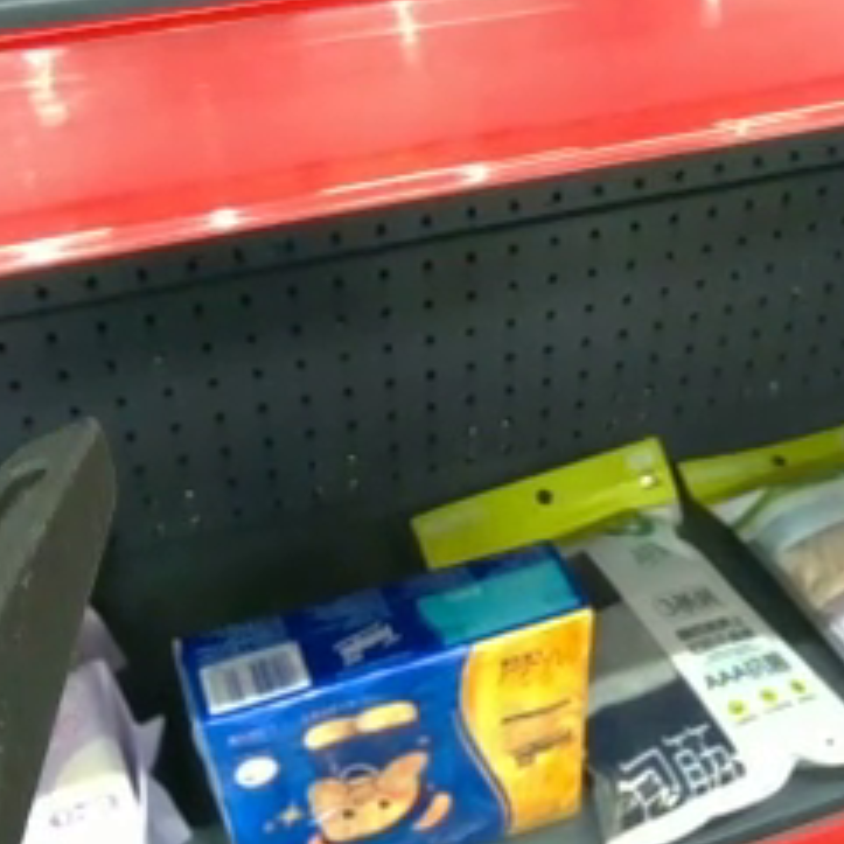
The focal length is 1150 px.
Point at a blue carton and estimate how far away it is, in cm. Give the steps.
Position in the image: (383, 726)
Endpoints: (210, 783), (587, 676)
Size in the image = √((587 - 210)² + (783 - 676)²) = 392 px
Actual size ≈ 16.0 cm
Depth = focal length × actual size / size in the image = 1150 × 16.0 / 392 = 46.9 cm
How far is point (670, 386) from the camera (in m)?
0.702
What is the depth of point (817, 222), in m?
0.665
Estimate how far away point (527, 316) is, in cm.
64.0
